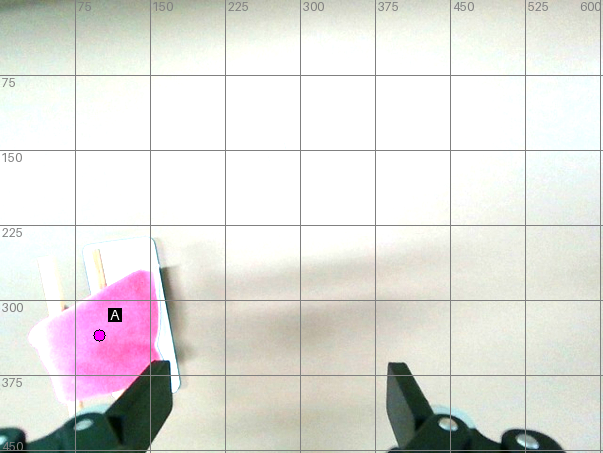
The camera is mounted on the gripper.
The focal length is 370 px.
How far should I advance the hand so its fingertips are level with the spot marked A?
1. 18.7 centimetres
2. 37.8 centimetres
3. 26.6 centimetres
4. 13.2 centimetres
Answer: 3. 26.6 centimetres
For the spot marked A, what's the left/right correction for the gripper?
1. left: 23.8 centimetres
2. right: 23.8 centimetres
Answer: 1. left: 23.8 centimetres
